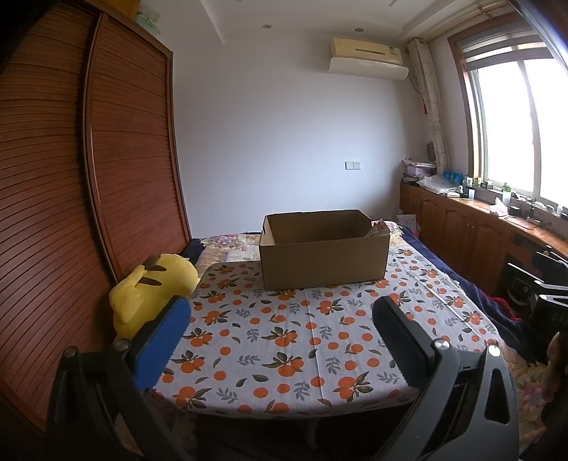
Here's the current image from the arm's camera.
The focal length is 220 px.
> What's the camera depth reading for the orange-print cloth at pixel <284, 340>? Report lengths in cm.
36.1 centimeters
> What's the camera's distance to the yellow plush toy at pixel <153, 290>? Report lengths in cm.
61.0 centimeters
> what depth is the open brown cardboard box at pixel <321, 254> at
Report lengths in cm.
47.4 centimeters
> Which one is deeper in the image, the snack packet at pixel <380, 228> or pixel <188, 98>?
Pixel <188, 98>
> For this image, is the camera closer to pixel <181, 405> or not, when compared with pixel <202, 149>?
Yep
